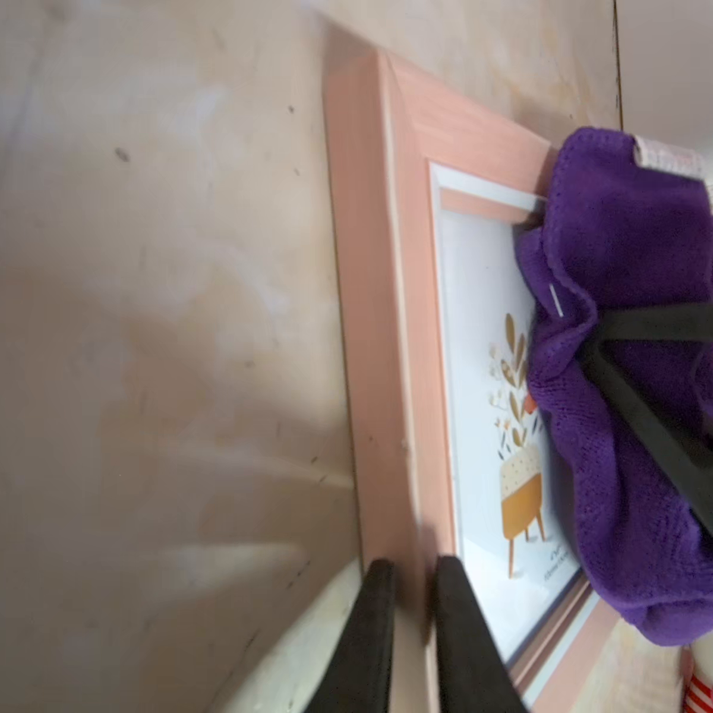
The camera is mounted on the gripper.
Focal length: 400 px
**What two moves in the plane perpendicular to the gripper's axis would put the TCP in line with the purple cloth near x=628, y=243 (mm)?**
82 millimeters to the right; 55 millimeters up

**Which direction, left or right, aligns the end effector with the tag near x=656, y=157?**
right

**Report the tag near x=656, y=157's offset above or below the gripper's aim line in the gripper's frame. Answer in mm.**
82 millimeters up

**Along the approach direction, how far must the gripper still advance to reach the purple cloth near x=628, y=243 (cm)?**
8.6 centimeters

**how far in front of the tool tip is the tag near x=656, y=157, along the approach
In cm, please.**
9.3 centimeters

